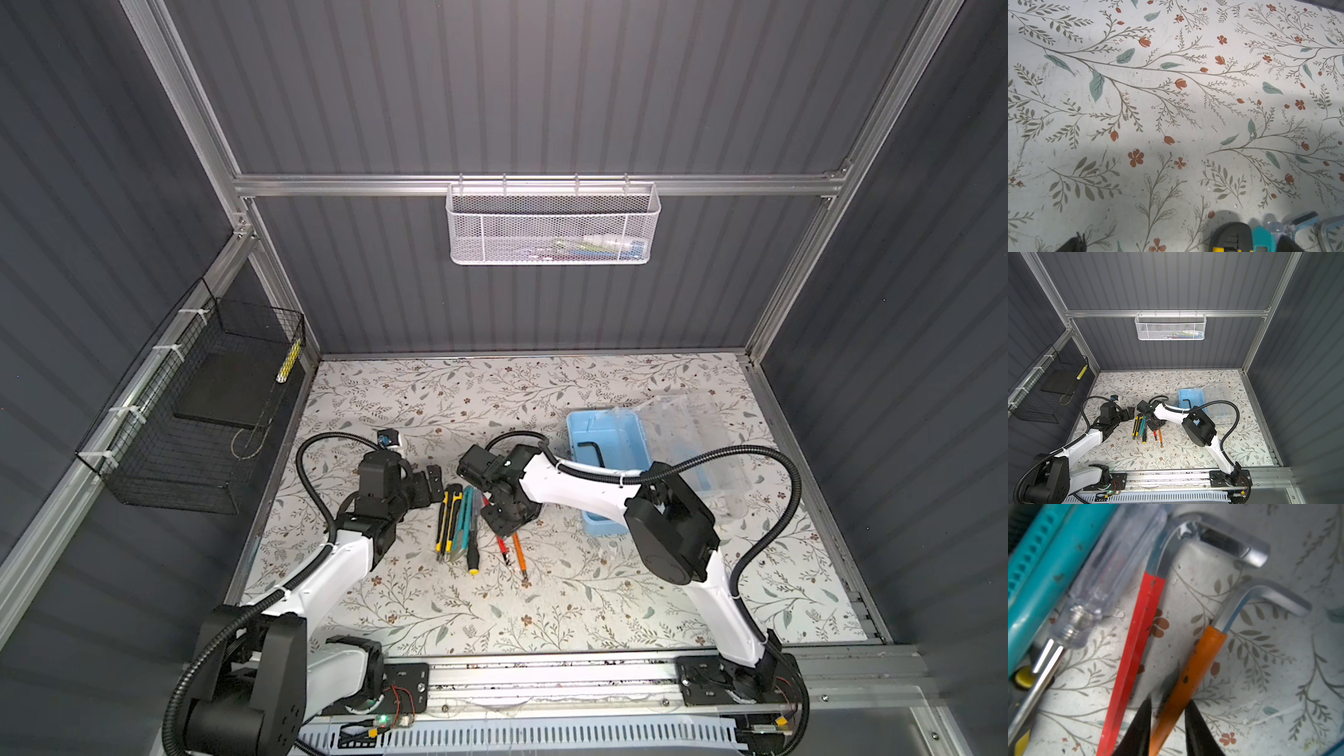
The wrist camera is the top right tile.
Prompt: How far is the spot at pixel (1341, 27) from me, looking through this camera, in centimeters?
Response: Approximately 38.6 centimeters.

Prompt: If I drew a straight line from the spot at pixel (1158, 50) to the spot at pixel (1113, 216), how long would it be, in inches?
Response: 7.7 inches or so.

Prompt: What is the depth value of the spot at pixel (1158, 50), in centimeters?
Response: Depth: 26.7 centimeters.

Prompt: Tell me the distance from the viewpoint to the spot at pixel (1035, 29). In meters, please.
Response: Depth: 0.241 meters.

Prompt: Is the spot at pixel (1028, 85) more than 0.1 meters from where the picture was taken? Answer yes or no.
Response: yes

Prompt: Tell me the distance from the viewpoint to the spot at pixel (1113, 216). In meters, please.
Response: The spot at pixel (1113, 216) sits about 0.172 meters away.

